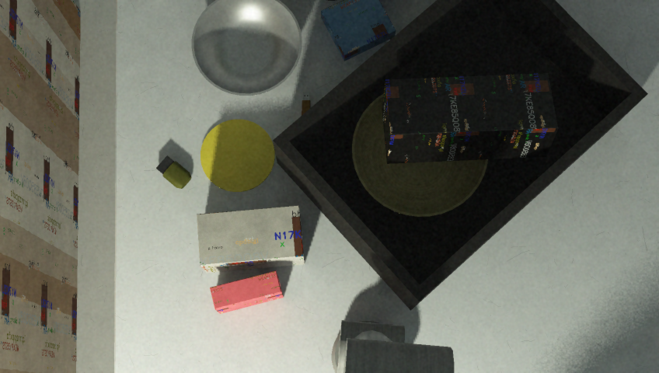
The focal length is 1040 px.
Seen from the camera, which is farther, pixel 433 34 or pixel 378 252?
pixel 433 34

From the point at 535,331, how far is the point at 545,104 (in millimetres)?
294

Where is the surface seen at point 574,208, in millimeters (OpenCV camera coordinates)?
(321, 29, 1360)

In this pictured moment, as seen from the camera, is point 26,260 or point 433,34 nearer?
point 433,34

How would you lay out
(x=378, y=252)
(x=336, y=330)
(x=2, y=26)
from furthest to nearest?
(x=2, y=26), (x=336, y=330), (x=378, y=252)

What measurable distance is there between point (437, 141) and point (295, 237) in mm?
208

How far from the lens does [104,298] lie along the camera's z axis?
2.085m

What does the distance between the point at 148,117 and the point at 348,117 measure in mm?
265

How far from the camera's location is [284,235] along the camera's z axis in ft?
4.183

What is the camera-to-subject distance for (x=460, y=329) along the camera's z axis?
52.24 inches

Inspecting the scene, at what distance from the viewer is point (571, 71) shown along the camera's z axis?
4.482 ft

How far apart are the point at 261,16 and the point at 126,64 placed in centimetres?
19.3

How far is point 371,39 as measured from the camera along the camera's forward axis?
1.378 meters

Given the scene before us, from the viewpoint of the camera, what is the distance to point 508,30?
1406 millimetres

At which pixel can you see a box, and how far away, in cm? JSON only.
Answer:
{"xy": [246, 292], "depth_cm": 126.7}

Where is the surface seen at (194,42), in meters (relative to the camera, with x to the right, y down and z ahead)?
(-0.176, -0.188, 1.357)

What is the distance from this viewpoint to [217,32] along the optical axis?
1.393m

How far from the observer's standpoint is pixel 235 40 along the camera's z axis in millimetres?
1400
